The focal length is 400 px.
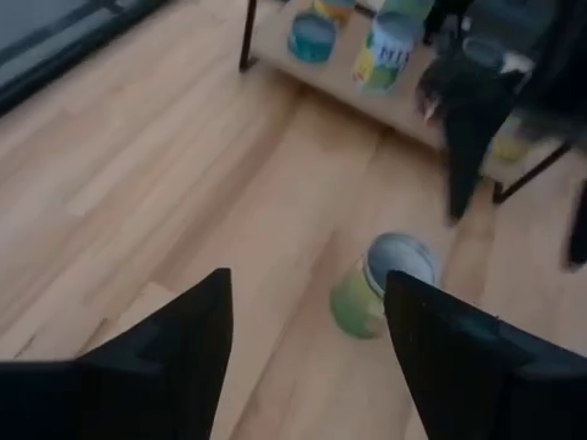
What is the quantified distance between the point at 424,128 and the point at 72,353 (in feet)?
1.558

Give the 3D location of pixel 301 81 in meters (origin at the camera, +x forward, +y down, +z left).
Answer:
(0.586, -0.205, -0.011)

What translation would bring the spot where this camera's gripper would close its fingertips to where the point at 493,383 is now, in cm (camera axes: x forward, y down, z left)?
(-4.7, 0.6, -2.5)

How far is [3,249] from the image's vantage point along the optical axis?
0.355 meters

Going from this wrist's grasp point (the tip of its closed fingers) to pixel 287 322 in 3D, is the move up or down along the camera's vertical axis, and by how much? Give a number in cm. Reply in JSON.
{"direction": "down", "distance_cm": 8.0}

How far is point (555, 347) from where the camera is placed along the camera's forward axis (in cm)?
6.7

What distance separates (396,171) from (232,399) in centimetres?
34.9

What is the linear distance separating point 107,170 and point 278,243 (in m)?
0.204

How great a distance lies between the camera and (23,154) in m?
0.413

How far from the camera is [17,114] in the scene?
17.21 inches

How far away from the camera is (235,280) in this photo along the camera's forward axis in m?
0.396

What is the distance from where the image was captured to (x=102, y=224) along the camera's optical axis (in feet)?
1.287

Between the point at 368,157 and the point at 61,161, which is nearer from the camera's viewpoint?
the point at 61,161

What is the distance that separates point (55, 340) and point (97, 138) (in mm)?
231

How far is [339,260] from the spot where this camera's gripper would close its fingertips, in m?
0.332

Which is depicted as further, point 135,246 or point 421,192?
point 421,192

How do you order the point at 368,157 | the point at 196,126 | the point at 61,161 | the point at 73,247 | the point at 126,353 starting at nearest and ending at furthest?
the point at 126,353 < the point at 73,247 < the point at 61,161 < the point at 196,126 < the point at 368,157

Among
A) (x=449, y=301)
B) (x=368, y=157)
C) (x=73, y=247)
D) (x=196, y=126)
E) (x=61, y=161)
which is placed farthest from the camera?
(x=368, y=157)

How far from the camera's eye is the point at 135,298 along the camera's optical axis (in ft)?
1.186

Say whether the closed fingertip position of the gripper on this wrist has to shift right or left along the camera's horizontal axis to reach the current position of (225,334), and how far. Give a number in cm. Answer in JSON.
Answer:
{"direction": "left", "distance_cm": 2.3}

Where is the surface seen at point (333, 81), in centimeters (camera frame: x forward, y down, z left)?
(53.5, -18.7, -5.3)

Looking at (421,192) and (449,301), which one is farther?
(421,192)

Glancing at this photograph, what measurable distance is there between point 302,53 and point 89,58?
28.2 cm

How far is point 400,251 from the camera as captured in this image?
339mm

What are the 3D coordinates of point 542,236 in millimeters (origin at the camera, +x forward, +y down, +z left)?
(536, 22, -332)

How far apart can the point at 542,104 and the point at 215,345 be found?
256 millimetres

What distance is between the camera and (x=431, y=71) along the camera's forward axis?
252 mm
